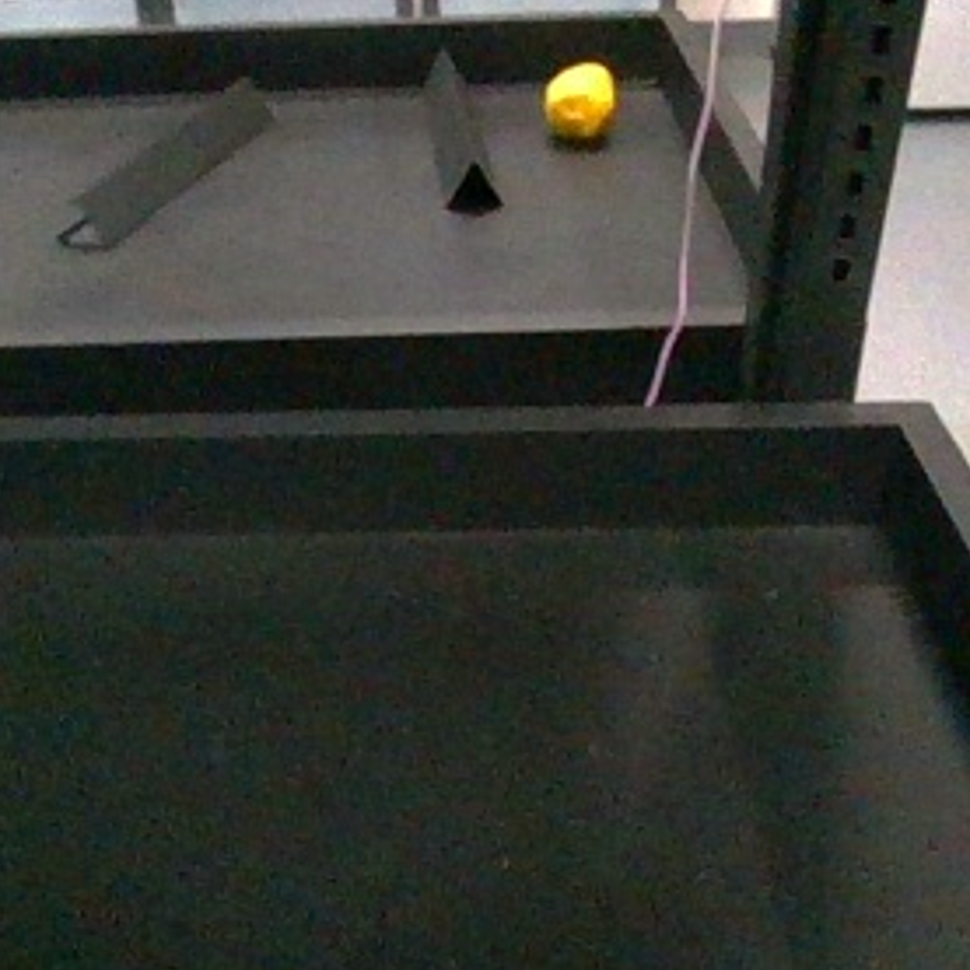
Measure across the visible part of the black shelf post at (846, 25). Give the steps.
Real size: about 6.5 cm
Edges: (790, 14), (917, 39)
Size in the image = sqrt((917 - 790)^2 + (39 - 14)^2) = 129 px
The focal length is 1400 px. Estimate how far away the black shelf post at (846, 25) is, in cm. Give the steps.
Depth = focal length * real size / size in the image = 1400 * 6.5 / 129 = 70.5 cm
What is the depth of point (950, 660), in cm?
70.4
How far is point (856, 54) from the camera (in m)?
0.70
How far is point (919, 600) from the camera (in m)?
0.75
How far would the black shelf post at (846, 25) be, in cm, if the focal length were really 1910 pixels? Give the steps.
Depth = focal length * real size / size in the image = 1910 * 6.5 / 129 = 96.2 cm
